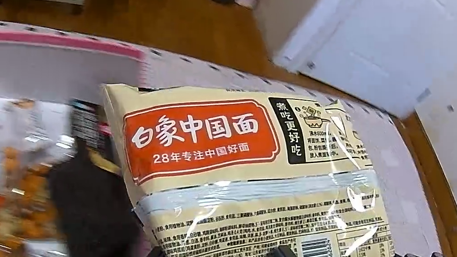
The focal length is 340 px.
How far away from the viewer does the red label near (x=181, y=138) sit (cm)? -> Estimated at 15.4 cm.
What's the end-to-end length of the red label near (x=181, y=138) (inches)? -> 2.9 in, roughly.
